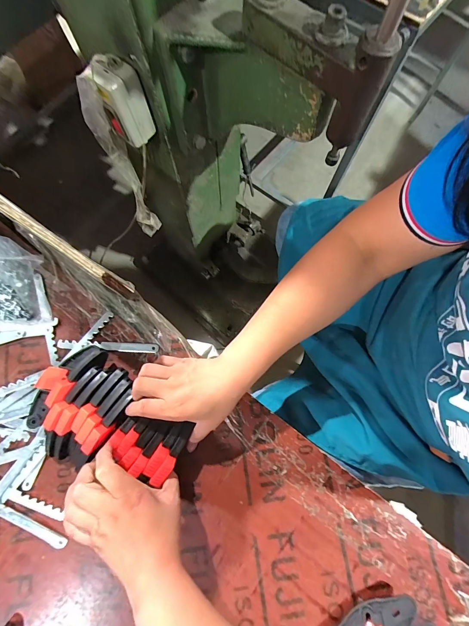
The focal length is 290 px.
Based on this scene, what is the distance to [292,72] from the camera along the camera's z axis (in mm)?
331

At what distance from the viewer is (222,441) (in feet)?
1.311

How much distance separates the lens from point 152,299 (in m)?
1.199

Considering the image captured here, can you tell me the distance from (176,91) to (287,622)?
729 millimetres

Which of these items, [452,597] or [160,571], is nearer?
[160,571]

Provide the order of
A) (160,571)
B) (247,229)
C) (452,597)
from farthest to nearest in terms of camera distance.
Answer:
1. (247,229)
2. (452,597)
3. (160,571)

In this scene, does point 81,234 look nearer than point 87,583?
No

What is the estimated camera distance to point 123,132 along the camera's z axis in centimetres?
46.0

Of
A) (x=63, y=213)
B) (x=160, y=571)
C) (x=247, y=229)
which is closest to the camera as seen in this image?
(x=160, y=571)

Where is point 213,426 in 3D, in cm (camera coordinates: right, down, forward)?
(-2.6, 14.3, 36.3)

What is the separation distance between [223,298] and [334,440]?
2.583 feet

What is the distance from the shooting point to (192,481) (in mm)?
391

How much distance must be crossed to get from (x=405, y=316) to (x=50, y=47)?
1953 millimetres

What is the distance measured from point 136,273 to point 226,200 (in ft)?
1.844

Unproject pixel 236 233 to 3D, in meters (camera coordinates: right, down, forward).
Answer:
(0.006, -0.292, 1.061)

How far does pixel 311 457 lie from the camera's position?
1.297 ft

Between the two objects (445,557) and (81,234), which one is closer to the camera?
(445,557)

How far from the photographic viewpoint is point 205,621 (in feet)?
0.806

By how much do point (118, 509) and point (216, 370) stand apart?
17.4 cm

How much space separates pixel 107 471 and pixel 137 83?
1.671ft

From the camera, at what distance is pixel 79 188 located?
1.415 metres

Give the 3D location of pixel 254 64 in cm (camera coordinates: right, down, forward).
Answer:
(2.6, -31.3, 36.2)

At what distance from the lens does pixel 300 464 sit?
39.4 centimetres
